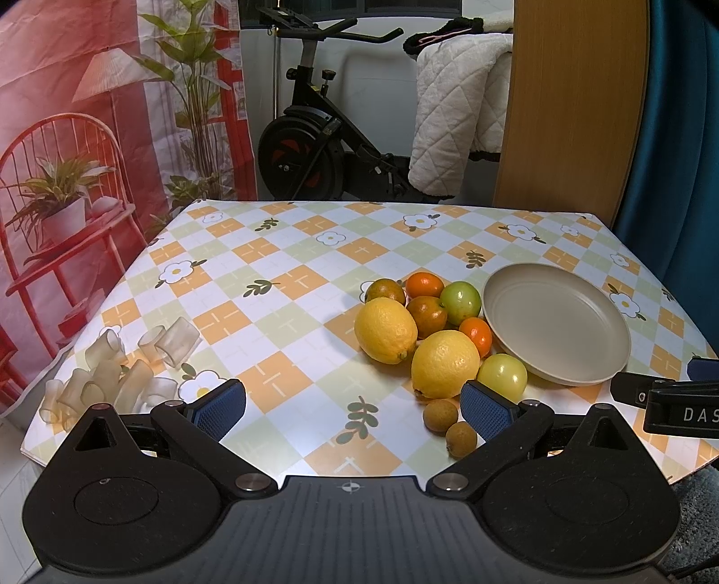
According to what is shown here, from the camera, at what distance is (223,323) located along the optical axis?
362 millimetres

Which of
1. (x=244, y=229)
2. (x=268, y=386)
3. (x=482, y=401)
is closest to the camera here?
(x=482, y=401)

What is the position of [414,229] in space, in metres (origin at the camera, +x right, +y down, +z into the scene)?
(0.100, -0.118, 0.519)

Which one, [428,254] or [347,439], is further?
[428,254]

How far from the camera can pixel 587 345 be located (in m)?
0.313

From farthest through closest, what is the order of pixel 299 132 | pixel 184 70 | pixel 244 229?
pixel 299 132 → pixel 184 70 → pixel 244 229

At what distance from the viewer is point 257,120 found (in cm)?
143.6

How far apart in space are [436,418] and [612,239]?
1.859 ft

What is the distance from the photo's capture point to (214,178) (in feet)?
3.358

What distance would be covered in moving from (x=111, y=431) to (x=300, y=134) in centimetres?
137.1

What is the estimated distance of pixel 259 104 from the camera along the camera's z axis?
4.590 feet

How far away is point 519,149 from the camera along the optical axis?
2.084ft

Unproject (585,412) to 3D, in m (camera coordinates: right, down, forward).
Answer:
(0.228, 0.106, 0.257)

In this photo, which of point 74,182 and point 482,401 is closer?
point 482,401

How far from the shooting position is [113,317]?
369 mm

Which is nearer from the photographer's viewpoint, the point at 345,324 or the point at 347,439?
the point at 347,439

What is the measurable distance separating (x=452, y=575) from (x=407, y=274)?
1.323ft

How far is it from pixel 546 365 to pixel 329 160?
118.6 centimetres

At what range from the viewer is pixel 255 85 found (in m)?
1.328

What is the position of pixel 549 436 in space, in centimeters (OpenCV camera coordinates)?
(5.6, 3.8, 7.8)

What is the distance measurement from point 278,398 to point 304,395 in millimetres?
23

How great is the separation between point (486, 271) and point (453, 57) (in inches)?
27.01

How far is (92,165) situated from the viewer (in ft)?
2.067
